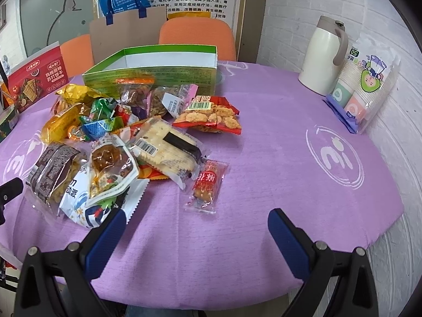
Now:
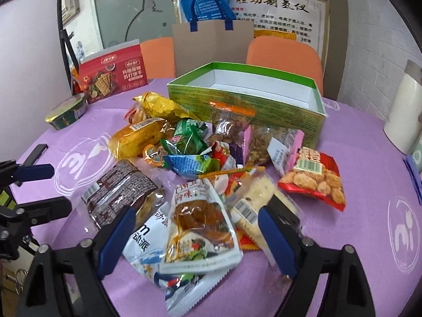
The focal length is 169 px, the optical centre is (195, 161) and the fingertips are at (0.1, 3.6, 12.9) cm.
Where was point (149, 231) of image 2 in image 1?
[76, 181]
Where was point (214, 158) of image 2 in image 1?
[117, 116]
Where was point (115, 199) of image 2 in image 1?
[50, 170]
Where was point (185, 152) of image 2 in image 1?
[97, 120]
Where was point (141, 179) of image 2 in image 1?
[67, 149]
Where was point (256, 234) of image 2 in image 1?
[158, 163]
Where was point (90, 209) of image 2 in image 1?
[33, 186]
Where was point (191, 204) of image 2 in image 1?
[100, 149]
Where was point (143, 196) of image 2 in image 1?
[70, 160]
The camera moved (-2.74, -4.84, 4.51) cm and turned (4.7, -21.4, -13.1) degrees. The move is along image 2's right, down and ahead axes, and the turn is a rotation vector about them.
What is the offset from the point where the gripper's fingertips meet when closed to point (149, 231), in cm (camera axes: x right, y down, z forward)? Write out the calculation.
Same point in image 1: (76, 181)
Lens distortion: too large to triangulate
Depth: about 13.6 cm
Right of the camera: about -4.0 cm
Down from the camera: about 6.1 cm
Offset = (right, down, depth) - fingertips = (-4.0, 6.1, 13.6) - (0.1, 3.6, 12.9) = (-4.1, 2.5, 0.7) cm
Would the fingertips close on that exact spot? no
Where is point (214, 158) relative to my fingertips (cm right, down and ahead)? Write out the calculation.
Same point in image 1: (117, 116)
Lens distortion: too large to triangulate
Depth: about 18.0 cm
Right of the camera = (x - centre x) * depth / focal length = (214 - 195) * 18.0 / 169 = 2.0 cm
Down from the camera = (y - centre y) * depth / focal length = (158 - 161) * 18.0 / 169 = -0.3 cm
Offset = (right, down, depth) - fingertips = (2.0, -0.3, 18.0) - (0.1, 3.6, 12.9) = (1.9, -3.9, 5.1) cm
Would the fingertips close on that exact spot? no
